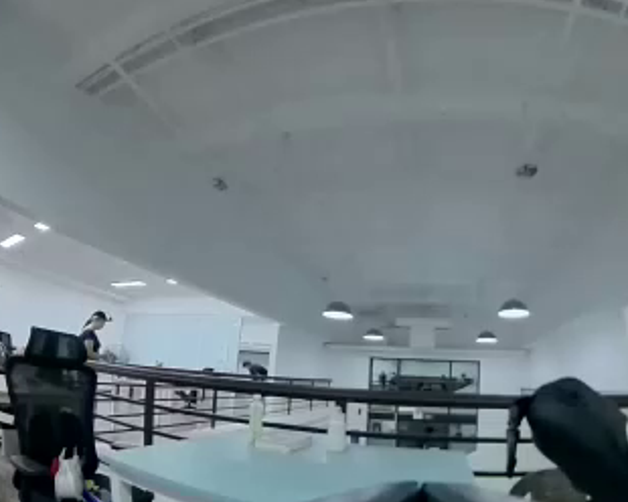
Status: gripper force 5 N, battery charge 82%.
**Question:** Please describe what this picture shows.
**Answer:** The picture shows a bright, white indoor space with a high ceiling, dark railings, a pale tabletop in the foreground, and people in the background on the left.

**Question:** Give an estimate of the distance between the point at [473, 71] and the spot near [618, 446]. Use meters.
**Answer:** I'd say 3.05 meters.

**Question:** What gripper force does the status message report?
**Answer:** 5 N

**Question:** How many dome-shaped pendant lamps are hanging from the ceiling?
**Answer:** Four lamps

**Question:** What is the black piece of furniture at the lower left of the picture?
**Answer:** An office chair

